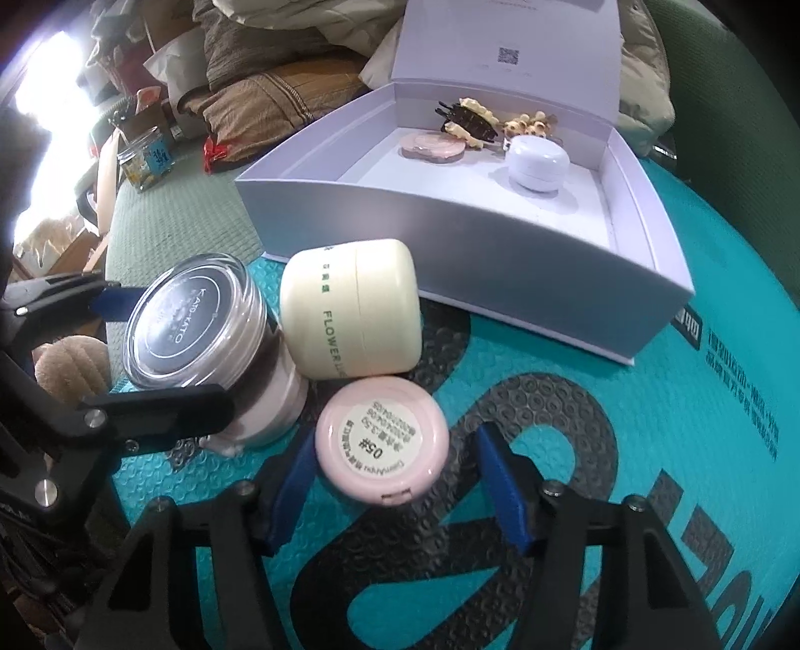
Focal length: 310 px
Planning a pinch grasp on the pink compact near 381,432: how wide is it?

roughly 4.6 cm

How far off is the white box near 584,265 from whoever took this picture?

roughly 9.4 cm

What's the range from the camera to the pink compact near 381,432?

roughly 10.2 cm

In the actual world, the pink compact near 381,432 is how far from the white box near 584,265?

roughly 9.4 cm

